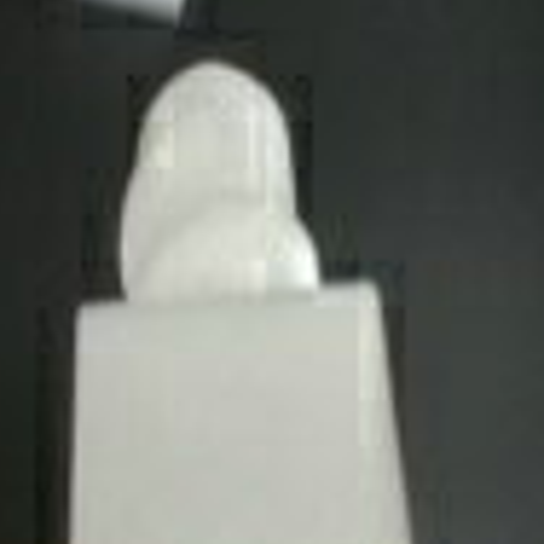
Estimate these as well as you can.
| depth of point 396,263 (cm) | 22.9 |
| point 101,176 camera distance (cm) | 21.2 |
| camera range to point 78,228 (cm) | 20.9 |
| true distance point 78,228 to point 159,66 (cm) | 3.1 |
